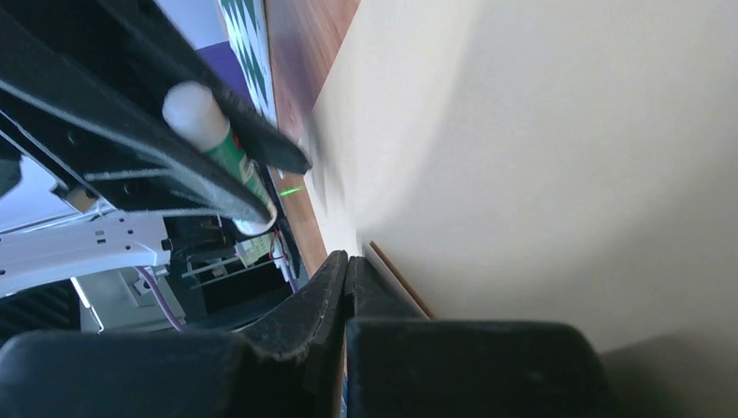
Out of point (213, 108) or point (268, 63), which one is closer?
point (213, 108)

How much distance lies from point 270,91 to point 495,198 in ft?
0.721

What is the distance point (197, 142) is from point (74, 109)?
0.038m

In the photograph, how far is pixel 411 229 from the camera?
102 millimetres

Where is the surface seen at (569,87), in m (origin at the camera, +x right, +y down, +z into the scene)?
(0.022, -0.013, 0.044)

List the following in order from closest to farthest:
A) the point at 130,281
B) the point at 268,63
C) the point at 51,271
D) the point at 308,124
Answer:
1. the point at 308,124
2. the point at 268,63
3. the point at 51,271
4. the point at 130,281

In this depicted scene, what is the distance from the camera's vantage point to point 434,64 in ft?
0.219

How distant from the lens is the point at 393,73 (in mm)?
82

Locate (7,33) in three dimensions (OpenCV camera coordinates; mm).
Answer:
(-110, -54, 120)

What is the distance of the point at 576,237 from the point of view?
0.166 feet

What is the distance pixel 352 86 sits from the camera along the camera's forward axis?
10.6 cm

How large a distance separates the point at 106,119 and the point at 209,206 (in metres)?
0.046

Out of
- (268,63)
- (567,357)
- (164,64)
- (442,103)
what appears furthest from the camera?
(268,63)

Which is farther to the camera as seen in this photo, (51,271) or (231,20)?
(51,271)

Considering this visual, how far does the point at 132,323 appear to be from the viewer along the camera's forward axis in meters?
0.903

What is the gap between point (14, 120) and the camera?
0.444 feet

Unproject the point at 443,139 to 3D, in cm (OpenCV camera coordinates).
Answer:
(1.3, -1.3, 7.3)

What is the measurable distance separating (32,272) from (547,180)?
20.12 inches

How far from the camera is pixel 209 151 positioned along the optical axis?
0.143 metres

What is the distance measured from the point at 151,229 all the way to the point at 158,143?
38.1 cm

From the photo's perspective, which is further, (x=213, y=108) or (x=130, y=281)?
(x=130, y=281)

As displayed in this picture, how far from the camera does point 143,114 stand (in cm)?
13.4
